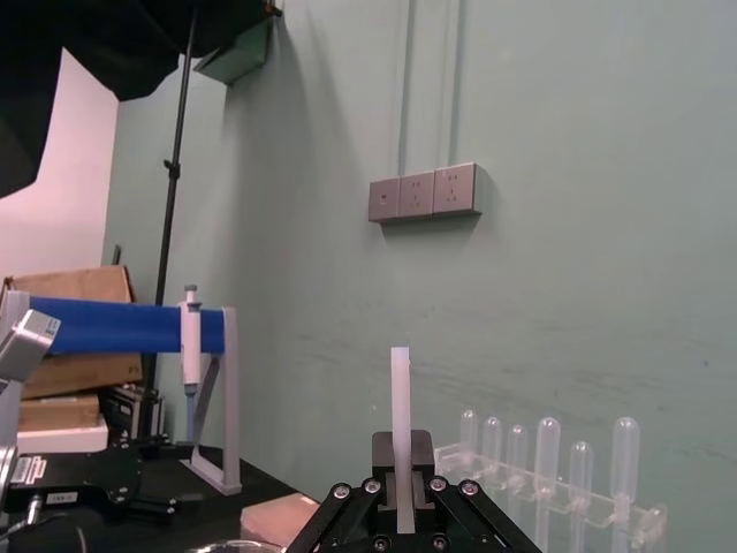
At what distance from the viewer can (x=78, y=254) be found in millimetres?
2430

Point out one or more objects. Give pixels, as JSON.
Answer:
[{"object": "stirring rod", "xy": [400, 421]}]

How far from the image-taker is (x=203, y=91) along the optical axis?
1.747 metres

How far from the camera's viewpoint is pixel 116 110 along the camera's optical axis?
2548 mm

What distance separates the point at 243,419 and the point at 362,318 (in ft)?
1.848

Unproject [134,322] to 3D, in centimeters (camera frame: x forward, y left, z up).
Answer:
(62.5, 33.1, -5.3)

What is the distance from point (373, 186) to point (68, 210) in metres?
2.138

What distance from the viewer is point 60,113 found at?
2.326 meters

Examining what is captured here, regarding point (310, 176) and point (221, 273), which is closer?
point (310, 176)

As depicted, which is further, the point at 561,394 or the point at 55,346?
the point at 561,394

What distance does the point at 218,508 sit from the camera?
0.619 metres

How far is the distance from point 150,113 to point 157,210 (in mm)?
544

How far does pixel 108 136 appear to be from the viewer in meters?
2.518

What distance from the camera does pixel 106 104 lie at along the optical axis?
250.0cm

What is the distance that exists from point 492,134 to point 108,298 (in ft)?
5.135

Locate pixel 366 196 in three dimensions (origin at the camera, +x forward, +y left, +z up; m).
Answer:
(1.055, 0.015, 0.203)

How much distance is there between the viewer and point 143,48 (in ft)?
3.830
